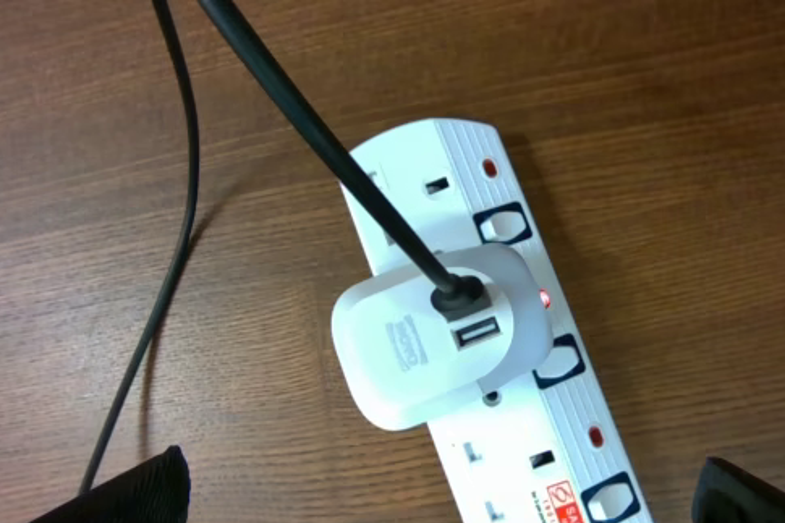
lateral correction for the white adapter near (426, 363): Left 0.5 cm
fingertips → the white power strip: 10.7 cm
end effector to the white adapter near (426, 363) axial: 6.6 cm
